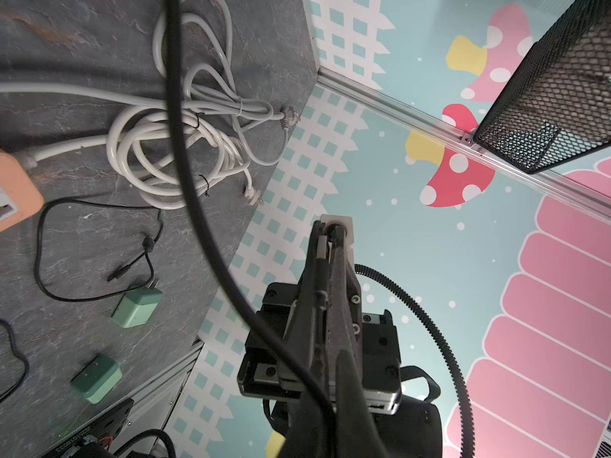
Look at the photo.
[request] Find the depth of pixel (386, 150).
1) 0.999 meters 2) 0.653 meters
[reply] 2
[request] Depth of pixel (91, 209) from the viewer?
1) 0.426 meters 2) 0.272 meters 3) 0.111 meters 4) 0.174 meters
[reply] 2
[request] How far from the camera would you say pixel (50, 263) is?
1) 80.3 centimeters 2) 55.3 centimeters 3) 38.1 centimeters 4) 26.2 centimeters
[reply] 4
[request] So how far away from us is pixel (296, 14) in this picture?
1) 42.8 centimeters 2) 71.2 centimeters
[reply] 1
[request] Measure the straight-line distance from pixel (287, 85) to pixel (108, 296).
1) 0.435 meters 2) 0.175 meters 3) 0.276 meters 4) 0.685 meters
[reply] 1
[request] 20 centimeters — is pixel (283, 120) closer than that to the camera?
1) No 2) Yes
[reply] 1
